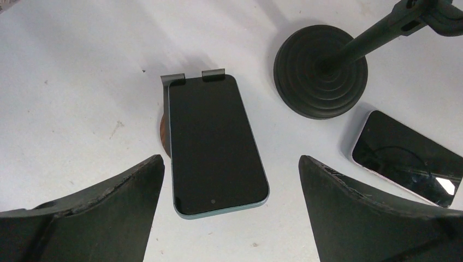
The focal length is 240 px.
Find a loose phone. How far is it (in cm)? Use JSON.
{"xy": [406, 158], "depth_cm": 28.4}
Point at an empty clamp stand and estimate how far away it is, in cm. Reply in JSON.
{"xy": [321, 71], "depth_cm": 26.9}
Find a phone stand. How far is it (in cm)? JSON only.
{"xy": [176, 79], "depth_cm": 24.7}
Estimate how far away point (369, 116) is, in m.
0.281
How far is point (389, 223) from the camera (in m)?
0.062
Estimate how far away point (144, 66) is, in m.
0.268
